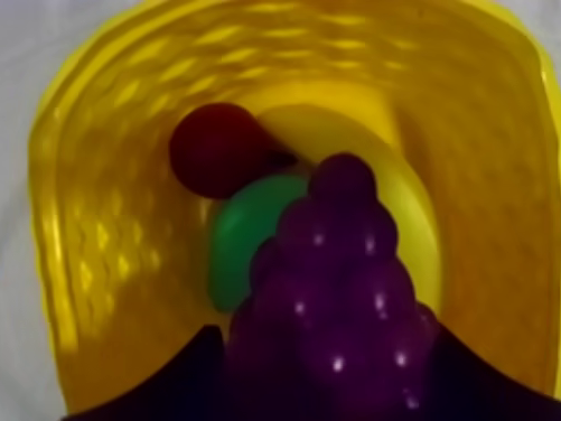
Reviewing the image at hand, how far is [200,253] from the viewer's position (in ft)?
0.800

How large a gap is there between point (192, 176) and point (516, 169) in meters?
0.150

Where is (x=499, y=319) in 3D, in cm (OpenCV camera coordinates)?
(9.6, 4.9, 17.0)

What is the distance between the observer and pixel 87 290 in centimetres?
17.6

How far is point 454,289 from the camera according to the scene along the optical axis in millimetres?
206

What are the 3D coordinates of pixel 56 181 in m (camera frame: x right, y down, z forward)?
(-0.092, -0.012, 0.160)

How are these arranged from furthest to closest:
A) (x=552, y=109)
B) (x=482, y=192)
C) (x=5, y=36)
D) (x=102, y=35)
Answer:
(x=5, y=36) > (x=482, y=192) > (x=102, y=35) > (x=552, y=109)

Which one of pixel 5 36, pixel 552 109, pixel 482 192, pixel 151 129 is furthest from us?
pixel 5 36

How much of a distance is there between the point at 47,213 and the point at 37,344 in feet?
0.696

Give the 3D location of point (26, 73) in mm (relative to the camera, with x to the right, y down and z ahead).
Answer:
(-201, -107, 285)

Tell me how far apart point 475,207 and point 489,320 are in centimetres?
5.3

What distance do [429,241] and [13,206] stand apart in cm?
30.0

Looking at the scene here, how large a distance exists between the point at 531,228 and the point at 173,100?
6.83 inches

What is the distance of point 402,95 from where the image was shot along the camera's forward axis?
8.19 inches

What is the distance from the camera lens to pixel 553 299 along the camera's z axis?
0.433 feet

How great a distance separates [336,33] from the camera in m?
0.179

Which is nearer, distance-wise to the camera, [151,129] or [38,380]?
[151,129]

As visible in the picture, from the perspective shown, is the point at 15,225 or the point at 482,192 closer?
the point at 482,192

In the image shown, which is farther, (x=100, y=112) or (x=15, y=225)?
(x=15, y=225)

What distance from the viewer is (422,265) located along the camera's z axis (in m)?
0.209

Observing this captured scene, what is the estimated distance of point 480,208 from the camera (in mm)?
178

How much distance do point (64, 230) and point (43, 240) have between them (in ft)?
0.038

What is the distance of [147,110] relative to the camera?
0.203 meters
